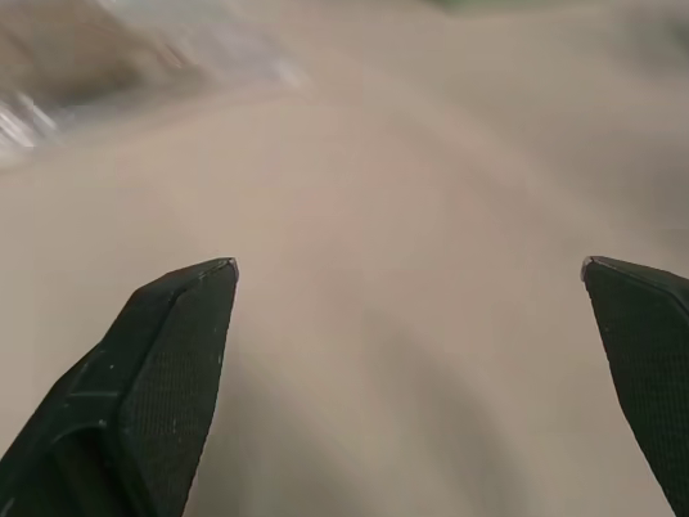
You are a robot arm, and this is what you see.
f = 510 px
> From the camera's point of view, is point (633, 323) more than 3.4 cm away?
[A] Yes
[B] No
A
> How far off is point (46, 109) from point (468, 421)?
[A] 26.4 cm
[B] 55.8 cm
A
> What distance separates point (46, 109) from the camera?
[A] 27.3 cm
[B] 41.8 cm
[C] 17.9 cm
A
> For this image, is the camera closer to point (468, 421) or not, when compared with point (140, 413)?
[A] Yes
[B] No
B
> Which sits in front relative to the camera, point (202, 77) or point (354, 511)?
[A] point (202, 77)
[B] point (354, 511)
B
> If I'm looking through this camera, how far away is point (413, 445)?
[A] 21.7 cm
[B] 15.3 cm
B
